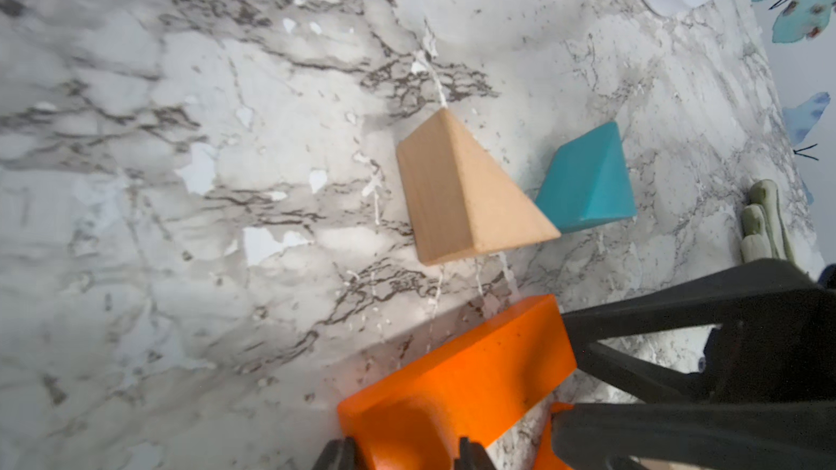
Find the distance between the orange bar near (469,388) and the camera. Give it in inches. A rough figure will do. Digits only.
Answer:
4
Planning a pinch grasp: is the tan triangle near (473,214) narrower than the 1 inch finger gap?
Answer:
No
